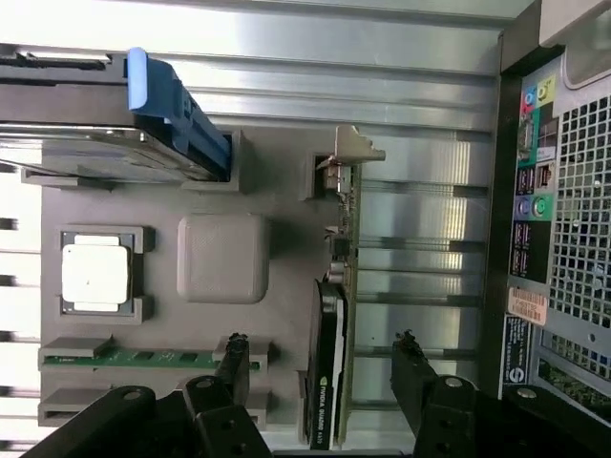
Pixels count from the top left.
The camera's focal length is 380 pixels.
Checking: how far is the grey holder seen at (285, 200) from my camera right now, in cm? 26.0 cm
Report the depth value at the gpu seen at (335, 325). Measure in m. 0.186 m
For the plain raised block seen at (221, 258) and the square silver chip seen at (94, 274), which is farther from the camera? the square silver chip
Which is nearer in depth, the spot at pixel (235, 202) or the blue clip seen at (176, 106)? the blue clip seen at (176, 106)
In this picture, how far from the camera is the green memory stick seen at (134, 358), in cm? 24.4 cm
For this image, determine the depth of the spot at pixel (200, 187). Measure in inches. 8.6 in
